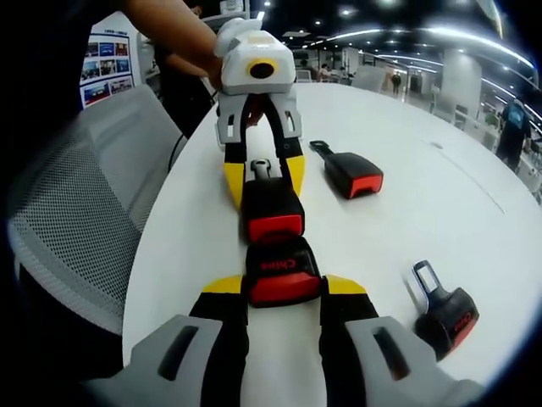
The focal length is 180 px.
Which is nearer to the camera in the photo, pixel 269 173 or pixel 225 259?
pixel 225 259

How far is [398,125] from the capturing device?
0.46 meters

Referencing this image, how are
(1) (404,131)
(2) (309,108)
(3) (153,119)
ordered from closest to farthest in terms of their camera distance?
(3) (153,119) < (1) (404,131) < (2) (309,108)

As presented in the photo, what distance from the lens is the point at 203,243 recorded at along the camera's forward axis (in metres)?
0.17

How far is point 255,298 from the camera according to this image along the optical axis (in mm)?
106

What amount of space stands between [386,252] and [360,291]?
85 mm

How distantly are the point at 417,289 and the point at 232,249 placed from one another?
0.578 feet

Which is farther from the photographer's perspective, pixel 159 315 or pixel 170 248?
pixel 170 248

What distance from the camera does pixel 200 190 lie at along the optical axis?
0.787 feet

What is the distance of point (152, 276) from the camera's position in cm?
13.5

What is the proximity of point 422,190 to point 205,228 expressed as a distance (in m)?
0.30

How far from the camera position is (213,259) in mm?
154

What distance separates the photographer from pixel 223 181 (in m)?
0.25

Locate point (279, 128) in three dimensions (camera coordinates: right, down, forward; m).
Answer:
(0.004, -0.078, 0.185)

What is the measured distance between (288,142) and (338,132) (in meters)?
0.25

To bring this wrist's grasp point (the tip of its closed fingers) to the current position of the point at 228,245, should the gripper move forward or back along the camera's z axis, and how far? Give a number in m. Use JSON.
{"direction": "forward", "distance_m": 0.040}

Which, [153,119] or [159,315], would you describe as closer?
[159,315]

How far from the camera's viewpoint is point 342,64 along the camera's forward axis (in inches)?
165.31

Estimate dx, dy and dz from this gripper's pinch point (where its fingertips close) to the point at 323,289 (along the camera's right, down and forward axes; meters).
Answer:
(0.024, -0.009, -0.031)

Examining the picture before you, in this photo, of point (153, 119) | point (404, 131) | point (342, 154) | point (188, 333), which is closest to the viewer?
point (188, 333)

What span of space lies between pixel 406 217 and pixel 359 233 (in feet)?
0.23

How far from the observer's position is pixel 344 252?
0.15m

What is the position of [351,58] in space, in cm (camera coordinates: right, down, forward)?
(238.3, -446.8, 399.1)

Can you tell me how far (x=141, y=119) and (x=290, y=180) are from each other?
323 mm

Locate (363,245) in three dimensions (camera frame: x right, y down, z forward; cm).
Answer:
(8.2, 4.3, 15.2)

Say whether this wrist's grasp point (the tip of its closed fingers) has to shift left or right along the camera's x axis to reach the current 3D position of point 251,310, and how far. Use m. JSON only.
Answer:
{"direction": "left", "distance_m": 0.022}

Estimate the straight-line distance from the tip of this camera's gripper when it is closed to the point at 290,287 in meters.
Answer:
0.02
